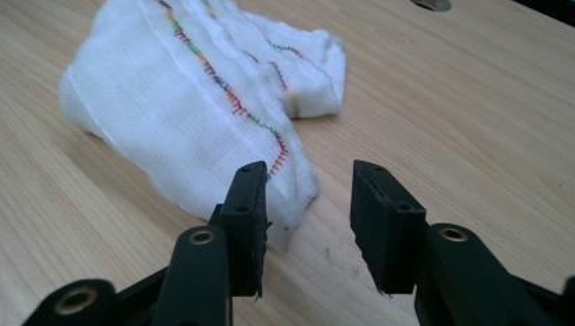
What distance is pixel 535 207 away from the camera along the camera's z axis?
18.0cm

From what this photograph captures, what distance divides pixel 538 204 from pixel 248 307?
18.0cm

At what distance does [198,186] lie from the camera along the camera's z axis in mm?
116

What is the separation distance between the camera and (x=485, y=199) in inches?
7.00

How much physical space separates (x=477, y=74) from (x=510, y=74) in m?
0.03

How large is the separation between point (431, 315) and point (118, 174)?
15.0 cm

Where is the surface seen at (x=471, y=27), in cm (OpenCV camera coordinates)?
(18.0, -13.3, 29.4)

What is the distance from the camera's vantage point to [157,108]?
0.13 m

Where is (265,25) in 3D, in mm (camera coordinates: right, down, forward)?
(-16, -101, 221)

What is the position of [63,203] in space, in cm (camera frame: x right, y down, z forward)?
(-10.6, 1.9, 14.1)

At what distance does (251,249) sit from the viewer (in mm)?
72

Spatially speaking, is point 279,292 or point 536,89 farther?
point 536,89

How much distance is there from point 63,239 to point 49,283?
19mm

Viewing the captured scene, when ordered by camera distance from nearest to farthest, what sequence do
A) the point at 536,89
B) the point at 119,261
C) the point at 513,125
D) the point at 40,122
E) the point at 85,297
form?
the point at 85,297, the point at 119,261, the point at 40,122, the point at 513,125, the point at 536,89

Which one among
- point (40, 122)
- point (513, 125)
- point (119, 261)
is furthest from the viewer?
point (513, 125)

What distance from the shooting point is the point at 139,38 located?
0.14 metres

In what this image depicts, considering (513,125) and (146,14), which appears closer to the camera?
(146,14)

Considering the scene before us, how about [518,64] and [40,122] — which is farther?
[518,64]

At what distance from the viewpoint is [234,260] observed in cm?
7.2

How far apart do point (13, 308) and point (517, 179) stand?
26.7cm

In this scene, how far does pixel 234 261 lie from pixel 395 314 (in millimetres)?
98

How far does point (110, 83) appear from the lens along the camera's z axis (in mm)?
136

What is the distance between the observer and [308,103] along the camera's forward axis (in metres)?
0.18
